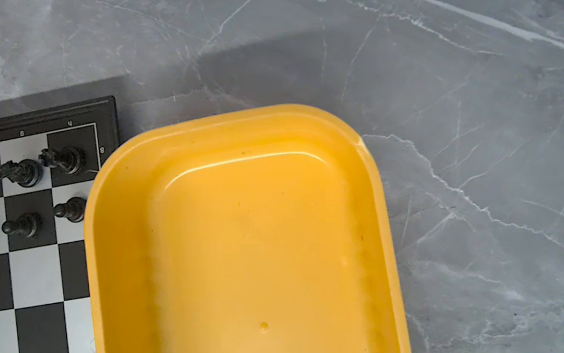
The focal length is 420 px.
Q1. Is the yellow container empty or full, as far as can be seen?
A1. Empty

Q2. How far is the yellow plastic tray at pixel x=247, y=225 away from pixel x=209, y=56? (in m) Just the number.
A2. 0.114

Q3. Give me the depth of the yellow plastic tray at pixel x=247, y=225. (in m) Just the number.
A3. 0.284

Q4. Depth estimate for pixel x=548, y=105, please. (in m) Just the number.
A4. 0.275

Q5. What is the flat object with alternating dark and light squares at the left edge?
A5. A chessboard

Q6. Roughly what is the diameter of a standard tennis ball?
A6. About 6.7 cm

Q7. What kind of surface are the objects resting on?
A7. They are resting on a grey, marble-patterned surface with white veins.

